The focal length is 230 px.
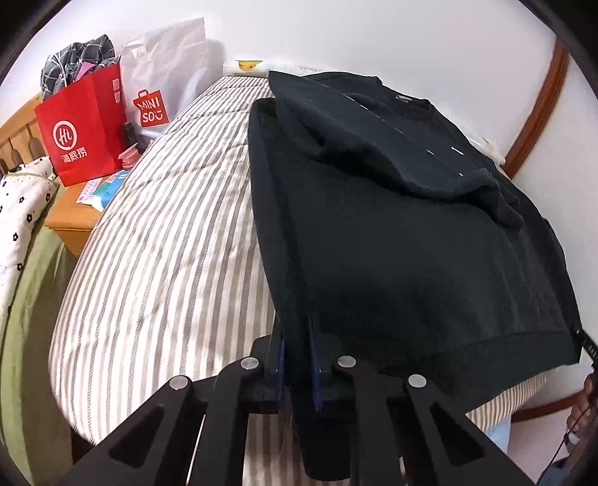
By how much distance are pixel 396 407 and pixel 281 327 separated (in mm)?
63

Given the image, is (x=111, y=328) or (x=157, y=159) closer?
(x=111, y=328)

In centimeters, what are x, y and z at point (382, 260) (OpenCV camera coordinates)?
(5.7, 0.1, 14.3)

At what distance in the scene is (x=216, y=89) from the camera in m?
0.33

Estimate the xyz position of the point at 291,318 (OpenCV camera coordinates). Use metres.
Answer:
(-0.001, 0.029, 0.110)

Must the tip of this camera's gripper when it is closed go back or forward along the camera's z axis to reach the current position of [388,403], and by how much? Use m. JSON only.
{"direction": "back", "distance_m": 0.069}

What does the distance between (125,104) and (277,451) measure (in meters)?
0.67

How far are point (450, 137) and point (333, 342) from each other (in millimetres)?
594

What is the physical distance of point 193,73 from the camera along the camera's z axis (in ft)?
1.18

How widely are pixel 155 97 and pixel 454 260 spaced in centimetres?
58.4

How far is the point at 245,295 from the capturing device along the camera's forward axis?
136 mm

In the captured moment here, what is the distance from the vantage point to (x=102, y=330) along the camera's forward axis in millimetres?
102

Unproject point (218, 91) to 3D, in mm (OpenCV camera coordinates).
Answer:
(-140, -305, 325)

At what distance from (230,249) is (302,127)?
15.2 cm

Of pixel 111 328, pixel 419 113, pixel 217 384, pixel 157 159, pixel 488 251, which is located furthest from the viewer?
pixel 419 113

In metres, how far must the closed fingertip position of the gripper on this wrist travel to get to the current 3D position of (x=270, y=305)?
0.02

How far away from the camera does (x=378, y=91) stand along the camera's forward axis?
1.265 feet

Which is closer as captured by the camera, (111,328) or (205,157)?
(111,328)

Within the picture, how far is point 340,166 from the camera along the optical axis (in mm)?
193

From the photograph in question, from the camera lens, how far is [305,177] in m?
0.18

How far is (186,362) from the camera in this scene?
4.22 inches

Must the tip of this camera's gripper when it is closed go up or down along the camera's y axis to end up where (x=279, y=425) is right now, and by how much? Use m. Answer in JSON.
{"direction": "down", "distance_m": 0.052}

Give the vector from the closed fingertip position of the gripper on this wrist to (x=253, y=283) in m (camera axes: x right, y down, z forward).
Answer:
(-0.025, -0.019, 0.011)

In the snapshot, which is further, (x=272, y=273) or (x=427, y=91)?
(x=427, y=91)

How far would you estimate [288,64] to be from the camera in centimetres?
39.5

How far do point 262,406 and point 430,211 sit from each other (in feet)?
0.65

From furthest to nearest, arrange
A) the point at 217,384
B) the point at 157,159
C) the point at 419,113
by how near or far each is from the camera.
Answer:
the point at 419,113 > the point at 157,159 > the point at 217,384
